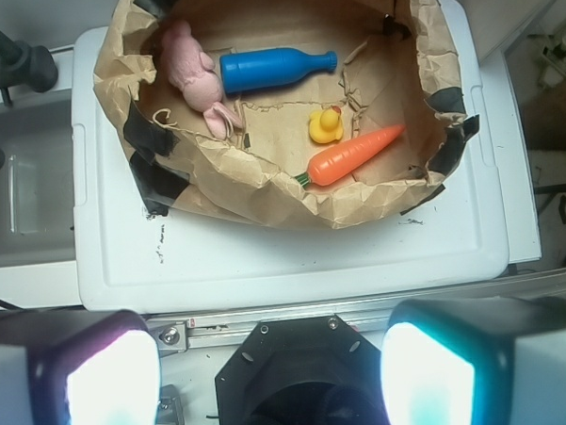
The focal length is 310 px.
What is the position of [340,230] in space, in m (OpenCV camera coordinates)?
(0.054, 0.017, 0.296)

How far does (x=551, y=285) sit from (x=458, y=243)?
0.113 metres

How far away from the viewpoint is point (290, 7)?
0.967 ft

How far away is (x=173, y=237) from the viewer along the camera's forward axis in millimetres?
288

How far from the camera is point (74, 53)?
304 mm

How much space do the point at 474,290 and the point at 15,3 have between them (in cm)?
53.4

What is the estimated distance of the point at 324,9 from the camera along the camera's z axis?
298mm

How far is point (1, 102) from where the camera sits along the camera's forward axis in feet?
1.020

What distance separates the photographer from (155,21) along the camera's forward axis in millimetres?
209

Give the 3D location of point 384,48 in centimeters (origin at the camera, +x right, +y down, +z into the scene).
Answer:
(10.1, -16.2, 30.8)

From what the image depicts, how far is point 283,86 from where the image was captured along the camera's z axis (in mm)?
311

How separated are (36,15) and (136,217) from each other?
0.240 metres

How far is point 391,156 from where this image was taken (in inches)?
11.82

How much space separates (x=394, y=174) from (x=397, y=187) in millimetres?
107

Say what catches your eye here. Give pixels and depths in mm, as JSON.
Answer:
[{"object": "duck", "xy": [324, 127], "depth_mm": 289}, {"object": "carrot", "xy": [357, 154], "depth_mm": 285}, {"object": "bottle", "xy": [277, 68], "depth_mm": 282}]
